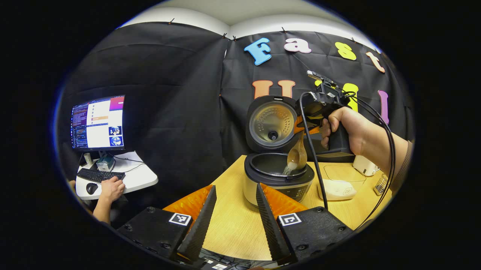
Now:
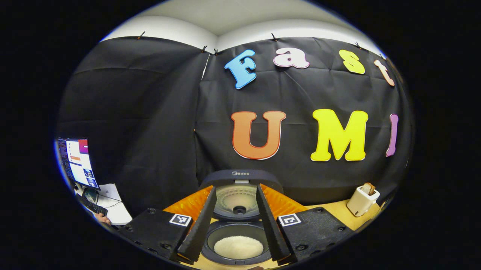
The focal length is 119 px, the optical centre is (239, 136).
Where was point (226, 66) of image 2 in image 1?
[245, 49]
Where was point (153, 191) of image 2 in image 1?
[178, 150]
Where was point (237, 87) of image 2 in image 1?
[256, 63]
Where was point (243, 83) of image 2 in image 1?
[261, 61]
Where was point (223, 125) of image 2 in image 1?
[245, 90]
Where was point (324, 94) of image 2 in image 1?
[323, 71]
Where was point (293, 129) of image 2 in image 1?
[301, 92]
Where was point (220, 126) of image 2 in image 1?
[243, 92]
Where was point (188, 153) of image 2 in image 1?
[214, 115]
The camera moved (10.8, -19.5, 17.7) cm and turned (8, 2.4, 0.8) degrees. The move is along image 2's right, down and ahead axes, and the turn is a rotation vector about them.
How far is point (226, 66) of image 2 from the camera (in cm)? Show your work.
Same point in image 1: (245, 49)
Lens distortion: too large to triangulate
Depth by eye ≈ 76.7 cm
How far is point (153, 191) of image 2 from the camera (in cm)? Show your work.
Same point in image 1: (178, 150)
Lens distortion: too large to triangulate
Depth by eye ≈ 56.8 cm
